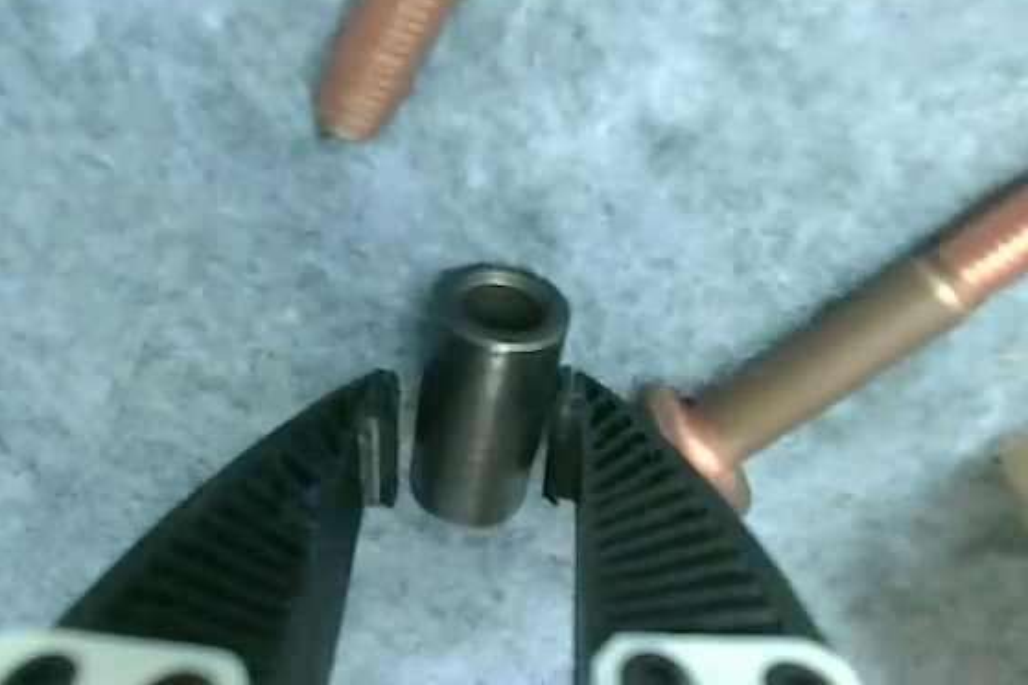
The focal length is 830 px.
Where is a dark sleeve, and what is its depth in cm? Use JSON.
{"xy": [485, 391], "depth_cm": 9.9}
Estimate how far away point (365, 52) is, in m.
0.090
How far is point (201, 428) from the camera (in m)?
0.132
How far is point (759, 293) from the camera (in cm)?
10.9
